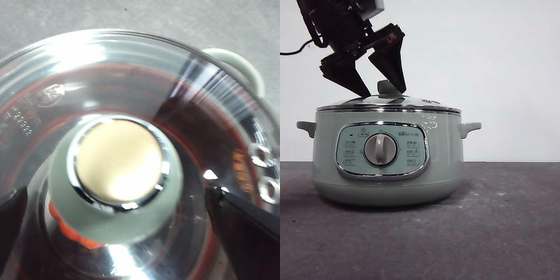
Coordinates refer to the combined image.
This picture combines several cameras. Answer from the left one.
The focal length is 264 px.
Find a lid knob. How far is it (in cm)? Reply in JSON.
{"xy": [119, 174], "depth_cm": 11.9}
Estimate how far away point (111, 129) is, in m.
0.126
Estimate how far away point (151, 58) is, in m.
0.213
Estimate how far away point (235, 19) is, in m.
0.405
